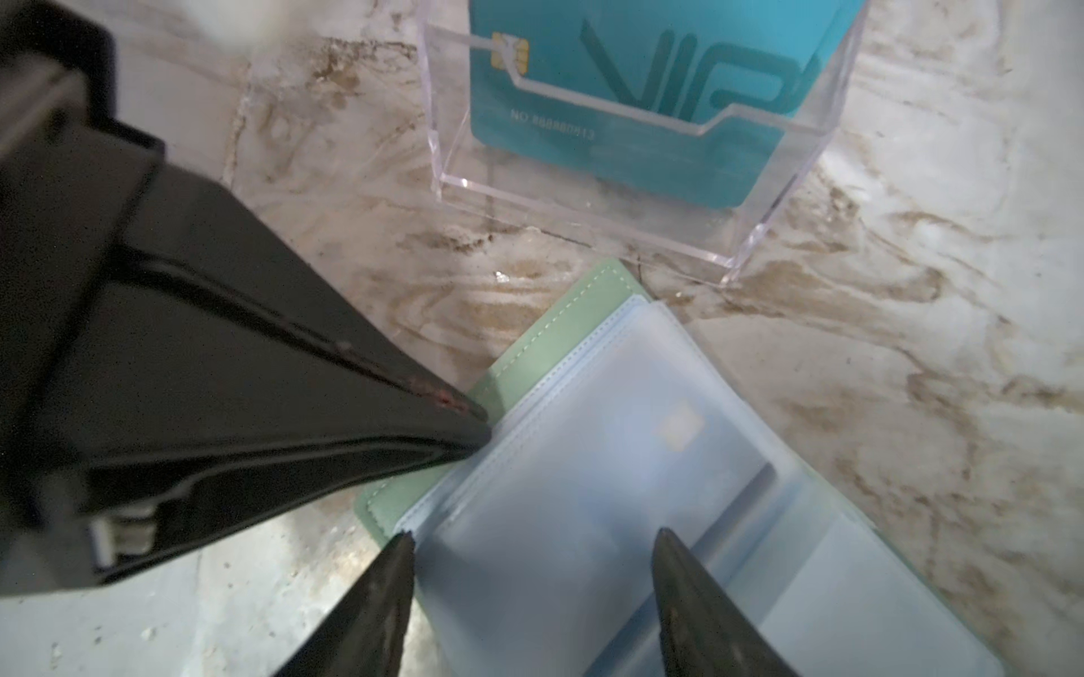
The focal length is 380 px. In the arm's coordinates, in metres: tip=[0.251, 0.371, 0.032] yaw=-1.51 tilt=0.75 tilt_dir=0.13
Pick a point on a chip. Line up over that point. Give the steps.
Chip: pixel (681, 427)
Where the gripper would land: (531, 545)
Offset right in the image: about 0.042 m
Offset up in the image: about 0.028 m
Image right, in the arm's axes = (cos(yaw), sin(yaw)) = (cos(-1.51), sin(-1.51)) = (0.061, -0.998)
Image up, in the arm's axes = (-sin(yaw), cos(yaw)) = (0.998, 0.061)
Move = offset right * image right + offset up * image up = 0.042 * (0.061, -0.998) + 0.028 * (0.998, 0.061) = (0.031, -0.040) m
Target = tip + move = (0.251, 0.371) + (0.031, -0.040) = (0.282, 0.331) m
Length of the move = sqrt(0.031^2 + (-0.040)^2) = 0.051 m
Lined up already (within 0.02 m)? 0.051 >= 0.02, so no
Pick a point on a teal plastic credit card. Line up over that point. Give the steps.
Teal plastic credit card: pixel (646, 76)
Where the gripper would land: (531, 545)
Offset right in the image: about 0.033 m
Offset up in the image: about 0.112 m
Image right, in the arm's axes = (cos(yaw), sin(yaw)) = (cos(-1.51), sin(-1.51)) = (0.061, -0.998)
Image up, in the arm's axes = (-sin(yaw), cos(yaw)) = (0.998, 0.061)
Move = offset right * image right + offset up * image up = 0.033 * (0.061, -0.998) + 0.112 * (0.998, 0.061) = (0.114, -0.026) m
Target = tip + move = (0.251, 0.371) + (0.114, -0.026) = (0.365, 0.345) m
Length of the move = sqrt(0.114^2 + (-0.026)^2) = 0.117 m
Lined up already (within 0.02 m)? 0.117 >= 0.02, so no
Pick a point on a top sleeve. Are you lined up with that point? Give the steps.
Top sleeve: pixel (585, 497)
Where the gripper would land: (531, 545)
Offset right in the image: about 0.015 m
Offset up in the image: about 0.010 m
Image right, in the arm's axes = (cos(yaw), sin(yaw)) = (cos(-1.51), sin(-1.51)) = (0.061, -0.998)
Image up, in the arm's axes = (-sin(yaw), cos(yaw)) = (0.998, 0.061)
Move = offset right * image right + offset up * image up = 0.015 * (0.061, -0.998) + 0.010 * (0.998, 0.061) = (0.011, -0.014) m
Target = tip + move = (0.251, 0.371) + (0.011, -0.014) = (0.262, 0.357) m
Length of the move = sqrt(0.011^2 + (-0.014)^2) = 0.018 m
Lined up (within 0.02 m)? 0.018 < 0.02, so yes
